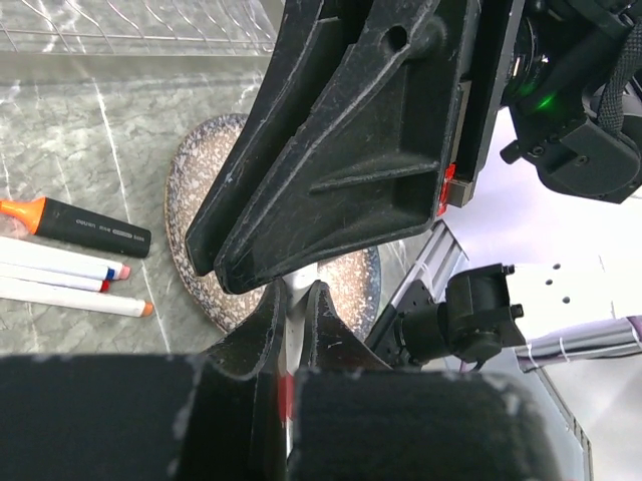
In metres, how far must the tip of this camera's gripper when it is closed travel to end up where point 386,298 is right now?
0.369

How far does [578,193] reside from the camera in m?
0.210

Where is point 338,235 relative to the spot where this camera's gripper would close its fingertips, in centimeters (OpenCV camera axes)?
(1.2, -2.0, -2.2)

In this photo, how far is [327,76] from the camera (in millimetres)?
128

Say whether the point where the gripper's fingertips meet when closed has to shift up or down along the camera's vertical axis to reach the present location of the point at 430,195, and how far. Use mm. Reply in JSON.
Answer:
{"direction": "up", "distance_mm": 34}

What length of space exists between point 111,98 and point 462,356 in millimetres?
417

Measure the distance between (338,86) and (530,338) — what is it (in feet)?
1.199

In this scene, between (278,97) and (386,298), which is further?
(386,298)

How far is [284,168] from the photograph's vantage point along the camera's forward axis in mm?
106

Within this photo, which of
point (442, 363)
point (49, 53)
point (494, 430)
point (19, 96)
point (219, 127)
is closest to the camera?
point (494, 430)

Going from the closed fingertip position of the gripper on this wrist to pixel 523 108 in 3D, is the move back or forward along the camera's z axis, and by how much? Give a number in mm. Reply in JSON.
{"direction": "forward", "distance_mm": 46}

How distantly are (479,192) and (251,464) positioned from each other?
671 millimetres

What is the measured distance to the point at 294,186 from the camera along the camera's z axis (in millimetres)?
105

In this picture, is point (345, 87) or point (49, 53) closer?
point (345, 87)

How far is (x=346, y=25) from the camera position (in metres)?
0.126

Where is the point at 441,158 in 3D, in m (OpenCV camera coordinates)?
(0.040, -0.027, 0.127)

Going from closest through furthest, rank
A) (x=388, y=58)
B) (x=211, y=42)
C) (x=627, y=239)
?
1. (x=388, y=58)
2. (x=211, y=42)
3. (x=627, y=239)

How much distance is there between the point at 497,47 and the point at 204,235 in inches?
4.13

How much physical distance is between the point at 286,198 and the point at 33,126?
0.922ft

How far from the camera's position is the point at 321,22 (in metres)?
0.119

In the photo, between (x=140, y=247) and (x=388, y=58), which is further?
(x=140, y=247)

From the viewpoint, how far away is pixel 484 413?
32 mm

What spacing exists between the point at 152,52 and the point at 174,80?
0.113 ft

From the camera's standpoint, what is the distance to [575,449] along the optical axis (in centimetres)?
74.6

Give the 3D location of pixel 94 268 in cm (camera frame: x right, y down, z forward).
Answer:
(-15.2, 1.7, 26.3)

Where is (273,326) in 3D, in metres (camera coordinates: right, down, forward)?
(-0.011, 0.021, 0.098)

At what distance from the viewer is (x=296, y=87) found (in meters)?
0.120
